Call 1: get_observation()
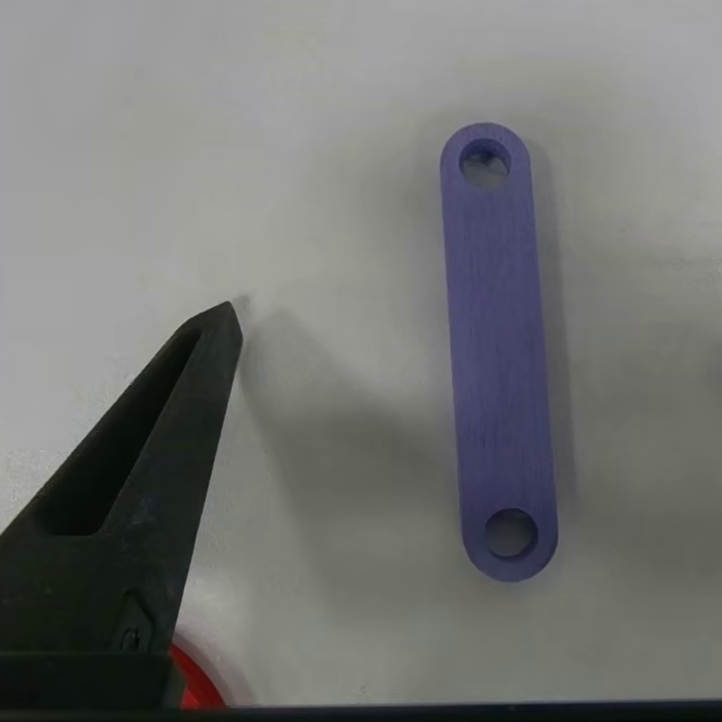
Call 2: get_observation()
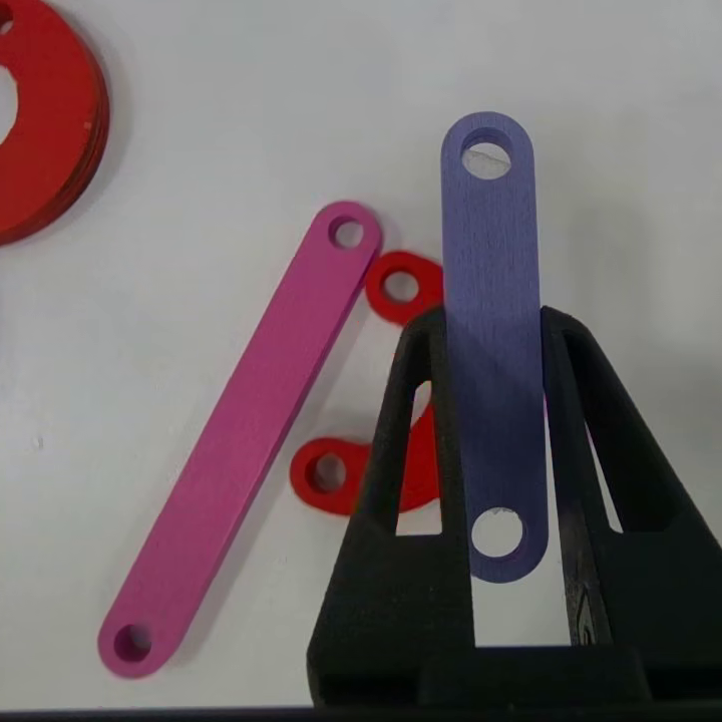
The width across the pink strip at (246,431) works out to 2.0 cm.
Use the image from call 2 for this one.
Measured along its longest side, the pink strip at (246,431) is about 13.0 cm.
